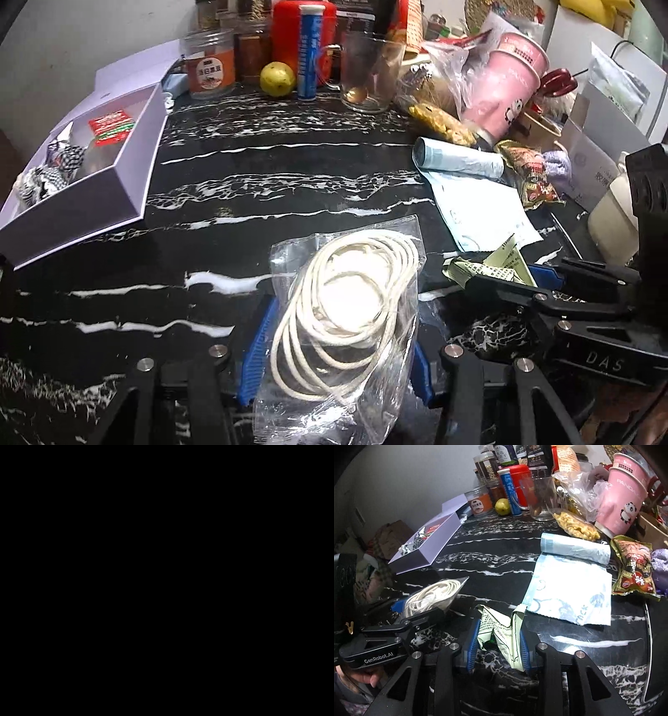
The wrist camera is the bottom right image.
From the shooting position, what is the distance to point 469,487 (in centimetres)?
51.8

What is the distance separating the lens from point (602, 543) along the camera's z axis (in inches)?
6.02

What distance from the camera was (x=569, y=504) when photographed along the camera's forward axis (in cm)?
19.6

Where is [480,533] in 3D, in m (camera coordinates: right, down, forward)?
(-0.050, -0.145, 0.321)

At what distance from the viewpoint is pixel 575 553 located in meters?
0.157

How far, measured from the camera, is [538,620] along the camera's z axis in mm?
135

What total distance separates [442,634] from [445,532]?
31.4 cm

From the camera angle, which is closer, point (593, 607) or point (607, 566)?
point (593, 607)

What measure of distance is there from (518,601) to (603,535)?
19.0 cm

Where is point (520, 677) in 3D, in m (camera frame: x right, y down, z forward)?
(0.021, 0.088, 0.102)

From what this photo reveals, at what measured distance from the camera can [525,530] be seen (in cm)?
26.4

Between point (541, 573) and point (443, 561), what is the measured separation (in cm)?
22.6

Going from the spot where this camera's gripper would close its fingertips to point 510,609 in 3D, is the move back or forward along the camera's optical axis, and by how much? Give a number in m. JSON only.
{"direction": "forward", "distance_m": 0.026}

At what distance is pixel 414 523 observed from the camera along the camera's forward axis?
0.808 m

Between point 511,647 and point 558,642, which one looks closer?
point 511,647

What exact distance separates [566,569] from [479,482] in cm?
63.3

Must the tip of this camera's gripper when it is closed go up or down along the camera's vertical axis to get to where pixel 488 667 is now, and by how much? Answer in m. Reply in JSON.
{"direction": "down", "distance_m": 0.048}

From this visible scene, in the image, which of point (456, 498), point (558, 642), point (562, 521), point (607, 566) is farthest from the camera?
point (456, 498)

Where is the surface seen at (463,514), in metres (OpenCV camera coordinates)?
(-0.143, -0.301, 0.456)

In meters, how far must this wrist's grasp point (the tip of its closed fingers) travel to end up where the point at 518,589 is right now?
0.060

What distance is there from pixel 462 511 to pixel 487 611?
49.4 centimetres

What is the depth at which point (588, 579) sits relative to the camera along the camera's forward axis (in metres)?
0.138

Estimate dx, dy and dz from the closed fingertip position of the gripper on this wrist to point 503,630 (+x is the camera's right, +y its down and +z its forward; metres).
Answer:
(0.003, -0.001, -0.028)

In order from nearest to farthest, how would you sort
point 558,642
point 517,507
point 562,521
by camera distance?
point 558,642
point 562,521
point 517,507

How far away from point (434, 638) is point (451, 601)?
72mm

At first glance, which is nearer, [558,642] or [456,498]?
[558,642]

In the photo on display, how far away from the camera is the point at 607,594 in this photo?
4.39 inches
